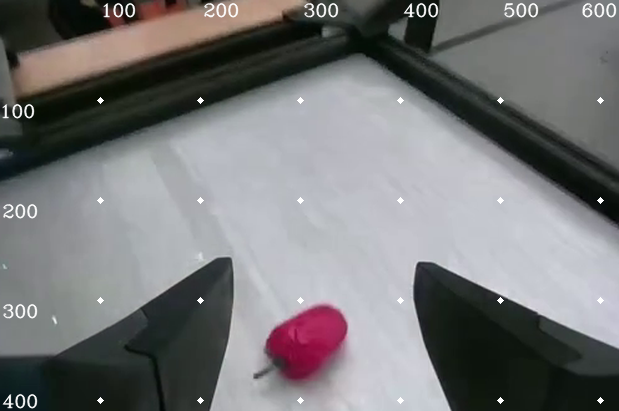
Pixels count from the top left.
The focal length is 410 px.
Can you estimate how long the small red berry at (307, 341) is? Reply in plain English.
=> It's 4.9cm long.
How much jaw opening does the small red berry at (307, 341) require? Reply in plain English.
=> Approximately 2.7cm.
